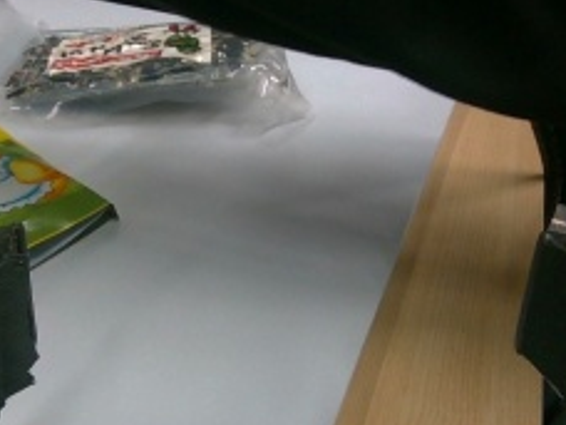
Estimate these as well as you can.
Estimate depth: the spot at (157, 100). (Unit: mm) No need to be exact. Leave out the unit.
352
Check which of the spot at (351, 326) and the spot at (207, 28) is farther from the camera.
spot at (207, 28)
The spot at (472, 369) or the seaweed packet at pixel (135, 68): which one is farther away from the camera?
seaweed packet at pixel (135, 68)
I need the depth offset of the spot at (199, 125) relative to the spot at (217, 249), please. (Unit: mm) No need to be exact. Leave out the unit.
106
Distance from the seaweed packet at pixel (135, 68) to the spot at (199, 125) (mm)? No need to be exact. Leave out the unit.
57
How far away does the spot at (363, 264) sit from the point where this was shot (mm)? No need to be exact. Leave out the unit.
265
